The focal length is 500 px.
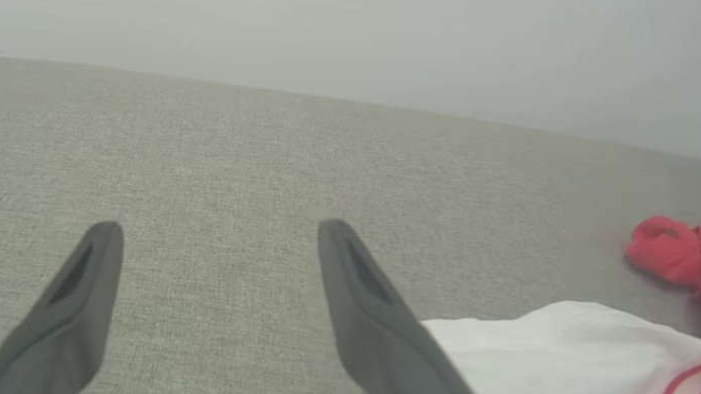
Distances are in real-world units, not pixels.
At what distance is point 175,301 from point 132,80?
11.20 inches

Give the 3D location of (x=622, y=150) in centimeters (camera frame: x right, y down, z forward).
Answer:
(24.0, -4.2, 50.6)

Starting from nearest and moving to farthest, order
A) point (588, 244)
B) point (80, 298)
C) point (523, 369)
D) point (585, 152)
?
point (80, 298), point (523, 369), point (588, 244), point (585, 152)

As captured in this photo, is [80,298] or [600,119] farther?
[600,119]

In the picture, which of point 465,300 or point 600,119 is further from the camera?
point 600,119

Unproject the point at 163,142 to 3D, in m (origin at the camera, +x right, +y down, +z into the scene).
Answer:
(-0.130, -0.039, 0.335)

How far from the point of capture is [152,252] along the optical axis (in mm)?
243

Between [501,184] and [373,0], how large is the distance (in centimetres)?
32.3

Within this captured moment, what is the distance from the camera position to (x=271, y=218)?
0.29 metres

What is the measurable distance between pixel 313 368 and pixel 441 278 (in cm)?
9.7

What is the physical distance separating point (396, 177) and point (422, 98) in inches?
13.74

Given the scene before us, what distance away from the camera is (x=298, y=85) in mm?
652

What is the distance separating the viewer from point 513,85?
695 millimetres

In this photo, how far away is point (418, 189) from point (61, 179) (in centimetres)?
23.2

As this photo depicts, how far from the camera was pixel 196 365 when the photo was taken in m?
0.20

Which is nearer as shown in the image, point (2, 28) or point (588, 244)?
point (588, 244)

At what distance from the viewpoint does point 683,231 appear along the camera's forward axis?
1.095ft

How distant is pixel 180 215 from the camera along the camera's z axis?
27.2 centimetres

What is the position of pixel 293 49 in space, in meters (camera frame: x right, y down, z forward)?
(-0.072, -0.186, 0.626)

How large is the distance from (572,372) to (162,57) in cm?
55.6

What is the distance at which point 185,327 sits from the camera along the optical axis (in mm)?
214

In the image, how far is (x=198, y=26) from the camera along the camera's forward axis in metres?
0.59

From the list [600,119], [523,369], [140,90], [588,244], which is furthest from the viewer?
[600,119]
